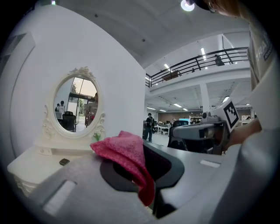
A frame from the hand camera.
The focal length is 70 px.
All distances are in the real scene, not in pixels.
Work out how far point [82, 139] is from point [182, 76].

Going straight from point [82, 139] to point [182, 76] covers 129in.

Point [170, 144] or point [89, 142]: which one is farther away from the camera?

In this photo, of point [170, 144] and point [89, 142], the more distant one is point [170, 144].

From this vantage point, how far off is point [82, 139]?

The depth of point [82, 139] is 20in.

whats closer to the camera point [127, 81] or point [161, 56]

Checking point [127, 81] against point [161, 56], the one with less depth is point [127, 81].

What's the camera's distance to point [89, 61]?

From where the picture was taken, point [89, 61] is about 22in away.

